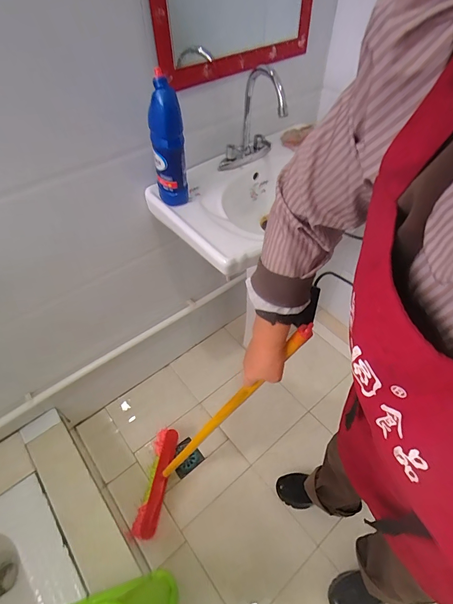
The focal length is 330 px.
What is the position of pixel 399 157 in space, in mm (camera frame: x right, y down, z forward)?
(112, -93, 215)

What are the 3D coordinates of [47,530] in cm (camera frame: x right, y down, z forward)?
(-51.1, 65.3, 95.3)

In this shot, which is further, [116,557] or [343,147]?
[116,557]

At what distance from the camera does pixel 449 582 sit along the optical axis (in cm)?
45.6

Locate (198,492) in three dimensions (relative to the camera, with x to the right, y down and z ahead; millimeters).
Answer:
(-96, 649, 1139)

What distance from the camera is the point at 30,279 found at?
84.4cm

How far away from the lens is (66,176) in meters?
0.753

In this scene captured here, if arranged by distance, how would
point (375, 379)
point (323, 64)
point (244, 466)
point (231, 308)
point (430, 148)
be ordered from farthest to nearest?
point (231, 308)
point (244, 466)
point (323, 64)
point (375, 379)
point (430, 148)

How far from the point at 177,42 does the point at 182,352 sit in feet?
3.602

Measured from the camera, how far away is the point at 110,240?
0.929 metres

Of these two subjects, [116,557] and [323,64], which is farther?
[323,64]

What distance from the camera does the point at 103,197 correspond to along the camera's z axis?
2.792ft

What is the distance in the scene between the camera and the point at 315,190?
1.127 feet

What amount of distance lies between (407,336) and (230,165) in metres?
0.865

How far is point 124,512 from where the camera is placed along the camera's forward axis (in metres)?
1.084

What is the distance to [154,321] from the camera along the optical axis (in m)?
1.219

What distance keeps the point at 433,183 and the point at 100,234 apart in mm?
852

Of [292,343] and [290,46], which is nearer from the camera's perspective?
[292,343]

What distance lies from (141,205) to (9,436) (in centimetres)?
87.3

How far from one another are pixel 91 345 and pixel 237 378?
0.615m

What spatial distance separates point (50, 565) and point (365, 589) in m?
0.864

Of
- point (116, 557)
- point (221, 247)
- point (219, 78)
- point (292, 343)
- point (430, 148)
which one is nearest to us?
point (430, 148)

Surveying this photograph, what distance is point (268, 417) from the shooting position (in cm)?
132.8
